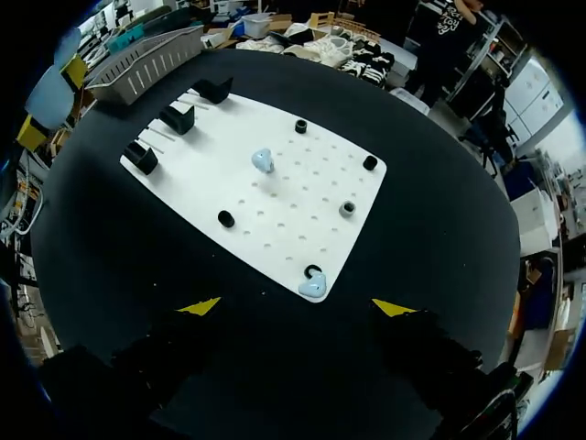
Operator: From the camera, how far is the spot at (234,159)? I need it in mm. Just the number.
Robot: 171
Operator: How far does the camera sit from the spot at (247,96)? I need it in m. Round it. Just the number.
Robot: 0.21
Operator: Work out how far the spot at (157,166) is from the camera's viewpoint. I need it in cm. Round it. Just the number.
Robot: 16
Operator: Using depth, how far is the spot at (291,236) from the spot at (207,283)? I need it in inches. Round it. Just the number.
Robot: 3
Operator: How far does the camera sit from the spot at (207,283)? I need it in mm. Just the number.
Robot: 147
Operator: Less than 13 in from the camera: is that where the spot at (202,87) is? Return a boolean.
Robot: true
